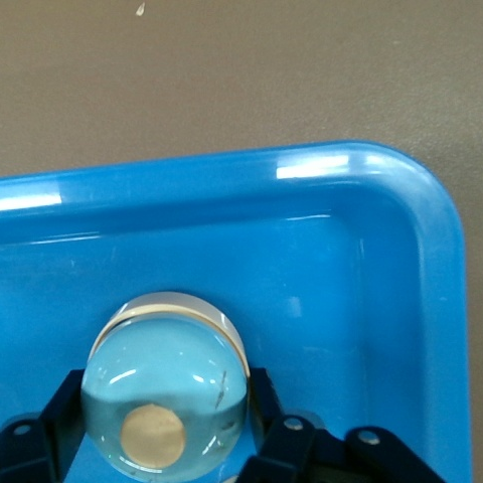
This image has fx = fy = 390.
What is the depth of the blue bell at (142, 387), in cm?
13.2
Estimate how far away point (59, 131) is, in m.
0.16
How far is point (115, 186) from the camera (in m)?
0.12
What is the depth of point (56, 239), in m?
0.16
